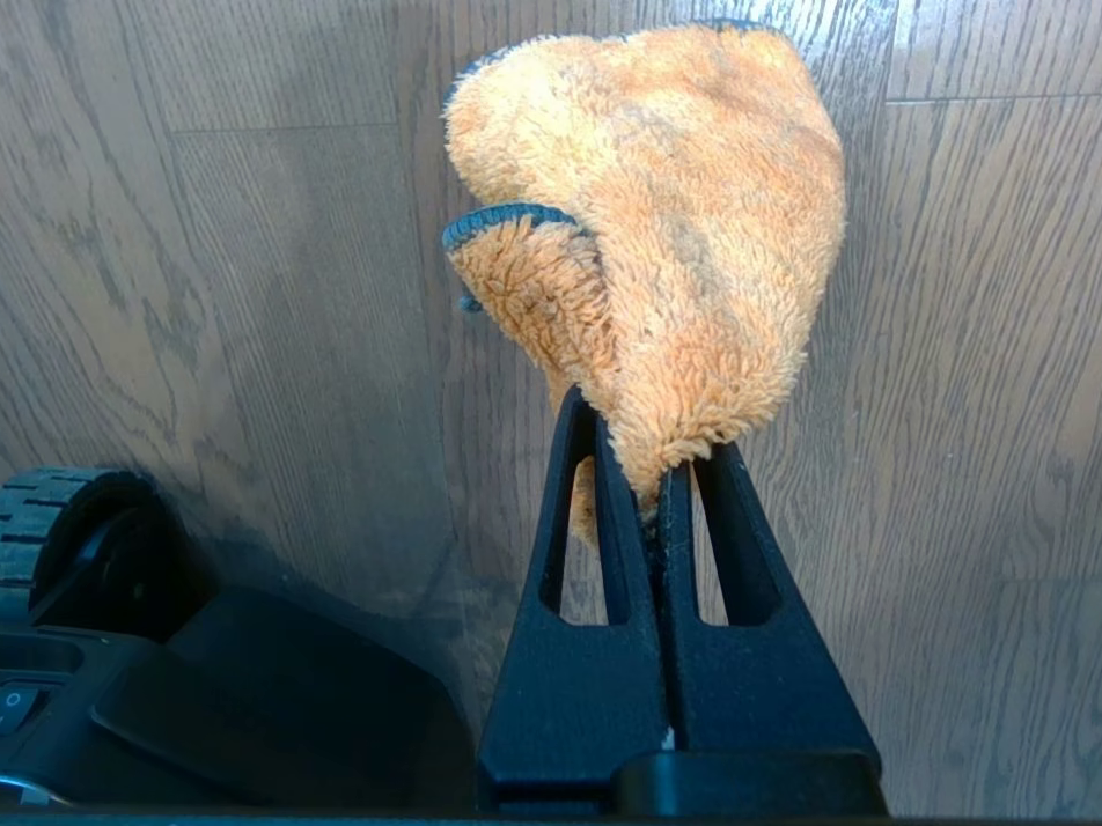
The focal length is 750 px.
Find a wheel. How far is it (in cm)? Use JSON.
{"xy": [24, 545], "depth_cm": 40.4}
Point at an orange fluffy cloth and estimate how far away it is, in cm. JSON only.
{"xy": [647, 142], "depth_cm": 16.3}
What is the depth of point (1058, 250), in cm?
41.3
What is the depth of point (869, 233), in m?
0.41
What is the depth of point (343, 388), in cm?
47.2
